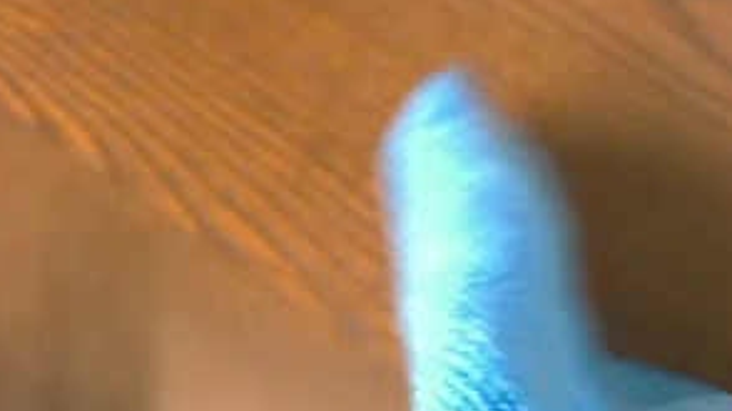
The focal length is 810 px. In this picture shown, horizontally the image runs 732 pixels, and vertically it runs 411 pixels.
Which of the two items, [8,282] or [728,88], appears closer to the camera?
[728,88]

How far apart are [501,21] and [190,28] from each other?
0.180m

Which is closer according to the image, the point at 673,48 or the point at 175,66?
the point at 673,48

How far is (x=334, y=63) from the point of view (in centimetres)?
45.6

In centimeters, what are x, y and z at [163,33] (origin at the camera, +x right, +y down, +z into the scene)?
(-11.6, -9.8, 49.2)

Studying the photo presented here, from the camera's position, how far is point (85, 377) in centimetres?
41.5

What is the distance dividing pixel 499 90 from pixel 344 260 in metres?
0.120

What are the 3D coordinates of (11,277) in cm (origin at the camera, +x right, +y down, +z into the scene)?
(-18.8, 4.0, 44.9)

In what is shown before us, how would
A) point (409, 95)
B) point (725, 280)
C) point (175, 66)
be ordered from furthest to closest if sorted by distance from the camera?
point (175, 66)
point (409, 95)
point (725, 280)

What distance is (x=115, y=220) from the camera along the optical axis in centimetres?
44.8

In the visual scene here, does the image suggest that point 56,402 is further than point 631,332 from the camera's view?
Yes

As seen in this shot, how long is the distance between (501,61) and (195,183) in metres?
0.176

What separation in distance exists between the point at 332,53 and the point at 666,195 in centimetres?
19.6

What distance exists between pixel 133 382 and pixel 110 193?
0.356 feet

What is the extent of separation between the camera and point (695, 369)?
1.131 feet

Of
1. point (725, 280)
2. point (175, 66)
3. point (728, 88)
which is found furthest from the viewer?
point (175, 66)

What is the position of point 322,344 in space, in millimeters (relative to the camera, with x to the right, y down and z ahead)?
(-20, 68, 391)

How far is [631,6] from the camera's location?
42.7cm

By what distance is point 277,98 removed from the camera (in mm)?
456

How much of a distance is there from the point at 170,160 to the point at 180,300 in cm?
8.1

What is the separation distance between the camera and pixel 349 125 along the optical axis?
1.436 ft

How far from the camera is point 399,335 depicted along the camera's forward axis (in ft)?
1.260

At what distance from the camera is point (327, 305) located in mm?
399
